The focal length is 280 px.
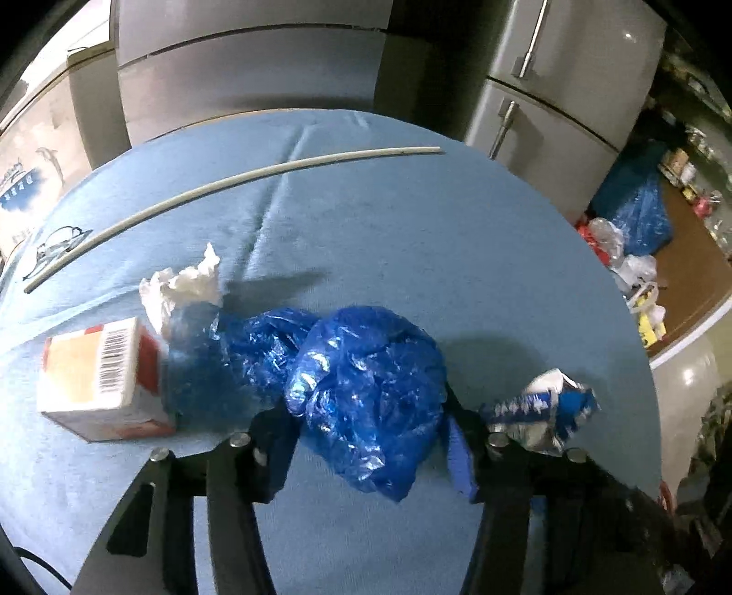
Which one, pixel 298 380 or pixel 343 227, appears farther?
pixel 343 227

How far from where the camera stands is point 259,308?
0.17 meters

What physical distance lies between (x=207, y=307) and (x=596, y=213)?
135.4cm

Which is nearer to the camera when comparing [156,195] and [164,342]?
[164,342]

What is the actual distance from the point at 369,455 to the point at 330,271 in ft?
0.45

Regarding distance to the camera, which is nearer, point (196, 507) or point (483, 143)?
point (196, 507)

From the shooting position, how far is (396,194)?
262 millimetres

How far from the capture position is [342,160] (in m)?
0.29

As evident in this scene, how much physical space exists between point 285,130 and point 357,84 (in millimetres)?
219

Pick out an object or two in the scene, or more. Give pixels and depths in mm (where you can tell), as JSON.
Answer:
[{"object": "white tissue", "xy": [183, 289], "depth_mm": 130}, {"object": "crumpled blue plastic bag", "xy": [366, 394], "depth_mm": 91}, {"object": "long white rod", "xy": [229, 183], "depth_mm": 241}, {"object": "orange-white carton", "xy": [101, 380]}, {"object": "blue table", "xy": [412, 238], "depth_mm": 228}]

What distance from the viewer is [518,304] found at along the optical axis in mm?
206

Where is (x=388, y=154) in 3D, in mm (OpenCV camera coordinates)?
(30, -199, 311)

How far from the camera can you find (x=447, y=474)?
13.3 cm

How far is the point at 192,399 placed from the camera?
0.13 meters

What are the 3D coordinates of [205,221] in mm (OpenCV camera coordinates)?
(-141, -82, 211)

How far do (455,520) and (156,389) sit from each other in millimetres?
174

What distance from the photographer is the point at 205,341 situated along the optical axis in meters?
0.14

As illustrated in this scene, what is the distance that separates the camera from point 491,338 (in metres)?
0.18
